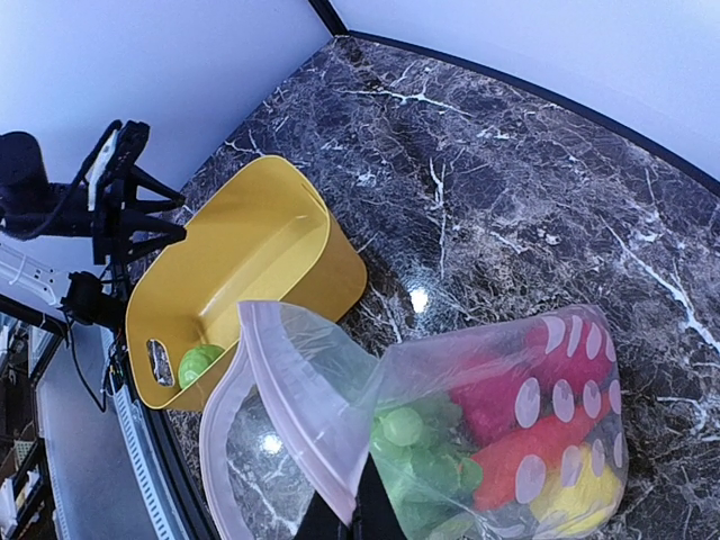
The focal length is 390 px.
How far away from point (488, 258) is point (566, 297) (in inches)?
3.69

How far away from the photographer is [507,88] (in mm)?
468

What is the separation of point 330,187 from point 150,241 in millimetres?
269

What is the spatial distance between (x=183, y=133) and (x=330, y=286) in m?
0.582

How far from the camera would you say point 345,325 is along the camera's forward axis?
17.33 inches

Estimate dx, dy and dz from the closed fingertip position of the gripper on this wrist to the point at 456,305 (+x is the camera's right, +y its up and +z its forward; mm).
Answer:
(110, 16, 294)

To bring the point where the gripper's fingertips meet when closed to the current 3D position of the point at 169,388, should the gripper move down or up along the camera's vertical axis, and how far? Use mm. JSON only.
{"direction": "down", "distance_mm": 96}

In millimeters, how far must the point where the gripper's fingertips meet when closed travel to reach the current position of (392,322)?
324

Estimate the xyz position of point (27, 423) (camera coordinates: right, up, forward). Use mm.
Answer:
(-933, -442, 784)

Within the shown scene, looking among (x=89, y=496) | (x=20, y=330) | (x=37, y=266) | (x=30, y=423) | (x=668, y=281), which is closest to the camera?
(x=668, y=281)

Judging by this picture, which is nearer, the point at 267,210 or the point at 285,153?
the point at 267,210

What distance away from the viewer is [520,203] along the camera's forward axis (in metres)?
0.396

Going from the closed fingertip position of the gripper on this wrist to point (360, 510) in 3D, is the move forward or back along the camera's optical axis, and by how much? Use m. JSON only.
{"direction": "back", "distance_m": 0.027}

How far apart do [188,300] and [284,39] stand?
598 mm

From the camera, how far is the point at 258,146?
68.7 centimetres

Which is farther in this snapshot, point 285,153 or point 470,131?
point 285,153

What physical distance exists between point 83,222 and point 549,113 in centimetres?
55.2

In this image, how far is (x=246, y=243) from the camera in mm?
534

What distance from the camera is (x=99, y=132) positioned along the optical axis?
633 mm

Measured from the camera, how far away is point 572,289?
1.095 feet

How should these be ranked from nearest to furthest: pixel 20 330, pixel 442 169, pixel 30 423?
pixel 442 169
pixel 30 423
pixel 20 330

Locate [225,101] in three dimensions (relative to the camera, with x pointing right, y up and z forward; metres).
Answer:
(-0.268, 0.366, 0.752)

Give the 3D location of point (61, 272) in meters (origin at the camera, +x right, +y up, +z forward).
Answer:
(-0.502, -0.003, 0.543)

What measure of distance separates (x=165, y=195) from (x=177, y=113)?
43.3 centimetres

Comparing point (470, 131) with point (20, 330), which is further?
point (20, 330)

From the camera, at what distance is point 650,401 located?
0.839 ft

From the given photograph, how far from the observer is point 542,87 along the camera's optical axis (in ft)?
1.480
